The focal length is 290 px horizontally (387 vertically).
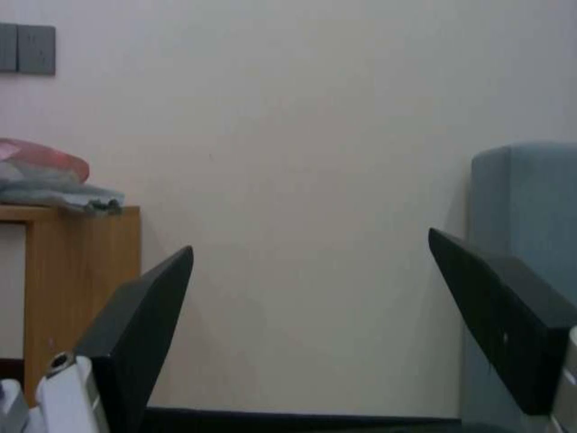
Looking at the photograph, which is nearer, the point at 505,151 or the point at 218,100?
the point at 505,151

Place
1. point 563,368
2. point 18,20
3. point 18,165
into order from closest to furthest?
point 563,368 → point 18,165 → point 18,20

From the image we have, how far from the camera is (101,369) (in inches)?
2.90

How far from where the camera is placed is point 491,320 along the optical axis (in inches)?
3.62

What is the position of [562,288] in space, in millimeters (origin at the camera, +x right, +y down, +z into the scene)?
(562, 108, 590)

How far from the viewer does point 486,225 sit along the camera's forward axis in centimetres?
67.6

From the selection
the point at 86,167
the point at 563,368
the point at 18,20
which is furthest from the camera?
the point at 18,20

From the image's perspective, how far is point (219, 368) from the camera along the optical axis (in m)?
0.761

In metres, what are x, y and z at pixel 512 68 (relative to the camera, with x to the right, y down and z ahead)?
(0.585, -0.293, 0.750)

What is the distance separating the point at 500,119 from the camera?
2.477ft

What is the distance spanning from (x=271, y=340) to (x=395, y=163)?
1.541 ft

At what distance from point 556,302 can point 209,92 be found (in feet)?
2.481

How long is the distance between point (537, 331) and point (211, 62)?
2.545 feet

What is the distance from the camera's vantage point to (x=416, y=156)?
0.754 m

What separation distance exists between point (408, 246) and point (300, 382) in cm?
38.9

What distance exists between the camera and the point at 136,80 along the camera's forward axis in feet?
2.400

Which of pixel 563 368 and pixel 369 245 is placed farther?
pixel 369 245

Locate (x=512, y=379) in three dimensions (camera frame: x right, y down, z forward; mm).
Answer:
(66, 35, 84)

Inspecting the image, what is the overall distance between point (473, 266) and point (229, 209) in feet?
2.241

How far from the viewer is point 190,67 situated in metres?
0.734

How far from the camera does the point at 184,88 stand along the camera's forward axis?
73.5cm

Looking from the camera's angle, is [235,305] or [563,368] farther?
[235,305]

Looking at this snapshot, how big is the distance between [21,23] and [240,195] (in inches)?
24.49
